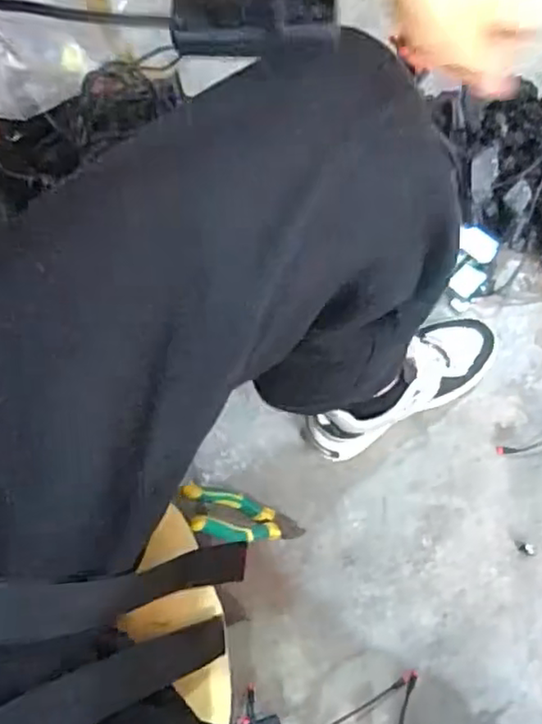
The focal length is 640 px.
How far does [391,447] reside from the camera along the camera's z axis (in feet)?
2.670

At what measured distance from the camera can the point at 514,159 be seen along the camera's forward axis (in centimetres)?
91.9

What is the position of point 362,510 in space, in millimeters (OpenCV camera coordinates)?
(120, 193, 799)

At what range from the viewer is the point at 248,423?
0.858m

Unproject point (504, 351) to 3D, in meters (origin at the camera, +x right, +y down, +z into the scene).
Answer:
(0.324, -0.009, 0.875)

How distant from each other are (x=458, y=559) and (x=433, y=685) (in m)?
0.155

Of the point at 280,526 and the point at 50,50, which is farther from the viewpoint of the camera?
the point at 50,50

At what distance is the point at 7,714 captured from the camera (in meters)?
0.317

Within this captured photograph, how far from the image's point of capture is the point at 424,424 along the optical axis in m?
0.829

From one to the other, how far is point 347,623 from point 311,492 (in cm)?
17.2

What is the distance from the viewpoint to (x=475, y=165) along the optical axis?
2.902ft

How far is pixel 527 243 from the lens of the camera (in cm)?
90.5

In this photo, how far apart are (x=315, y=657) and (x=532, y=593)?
0.926ft

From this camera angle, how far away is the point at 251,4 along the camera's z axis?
0.283m

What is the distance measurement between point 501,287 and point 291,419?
34.2cm

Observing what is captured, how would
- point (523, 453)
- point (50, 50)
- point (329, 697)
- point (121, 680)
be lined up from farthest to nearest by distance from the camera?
point (50, 50) > point (523, 453) > point (329, 697) > point (121, 680)

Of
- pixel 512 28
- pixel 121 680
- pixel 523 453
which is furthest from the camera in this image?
pixel 523 453

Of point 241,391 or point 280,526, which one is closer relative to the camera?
point 280,526

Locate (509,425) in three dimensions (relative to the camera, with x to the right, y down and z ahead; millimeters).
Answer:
(317, 87, 825)

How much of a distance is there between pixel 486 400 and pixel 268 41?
64.1cm

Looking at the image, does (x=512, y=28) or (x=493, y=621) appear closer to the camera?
(x=512, y=28)

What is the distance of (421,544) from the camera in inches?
30.44

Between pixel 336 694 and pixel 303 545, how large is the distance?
18.4cm
